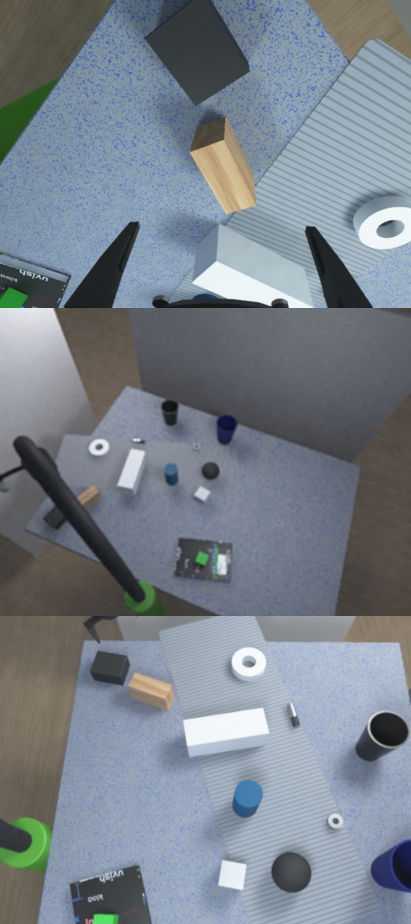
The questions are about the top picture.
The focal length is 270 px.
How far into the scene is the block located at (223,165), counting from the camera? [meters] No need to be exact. 0.25
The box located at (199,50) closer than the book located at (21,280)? Yes
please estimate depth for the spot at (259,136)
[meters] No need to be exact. 0.28
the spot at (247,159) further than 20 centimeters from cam Yes
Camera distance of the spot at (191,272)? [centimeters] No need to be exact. 42
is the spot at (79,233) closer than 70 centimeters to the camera Yes
